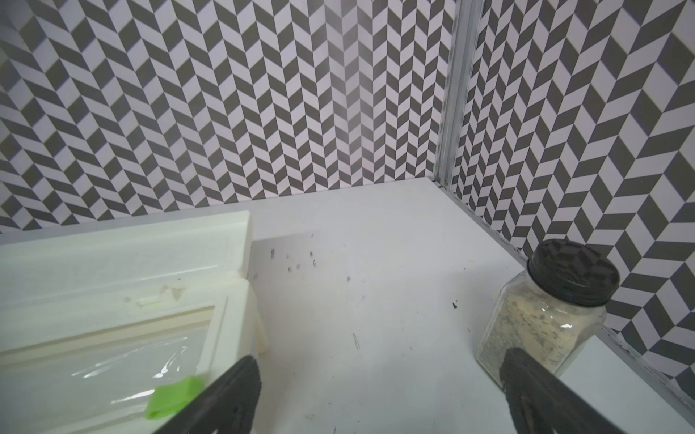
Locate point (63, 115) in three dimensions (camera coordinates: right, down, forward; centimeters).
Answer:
(-45.0, -15.3, 37.8)

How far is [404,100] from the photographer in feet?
1.59

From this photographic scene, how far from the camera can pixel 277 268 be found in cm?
32.6

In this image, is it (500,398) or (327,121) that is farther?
(327,121)

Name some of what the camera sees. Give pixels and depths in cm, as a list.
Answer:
- black lid (574, 273): 14.6 cm

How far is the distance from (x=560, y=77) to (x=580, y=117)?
0.185 ft

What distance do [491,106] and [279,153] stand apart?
397 mm

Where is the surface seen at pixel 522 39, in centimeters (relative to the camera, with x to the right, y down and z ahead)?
(24.7, -24.5, 35.2)

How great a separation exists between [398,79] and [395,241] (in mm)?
293

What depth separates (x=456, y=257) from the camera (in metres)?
0.35

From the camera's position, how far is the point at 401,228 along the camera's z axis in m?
0.40

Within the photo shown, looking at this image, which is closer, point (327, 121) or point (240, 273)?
point (240, 273)

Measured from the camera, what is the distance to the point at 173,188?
0.47 metres

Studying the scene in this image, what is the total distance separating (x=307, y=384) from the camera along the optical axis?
20.8 cm

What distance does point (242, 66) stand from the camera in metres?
0.40

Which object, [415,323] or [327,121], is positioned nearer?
[415,323]

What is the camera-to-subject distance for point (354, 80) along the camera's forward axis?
0.44 meters

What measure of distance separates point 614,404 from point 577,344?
0.11m
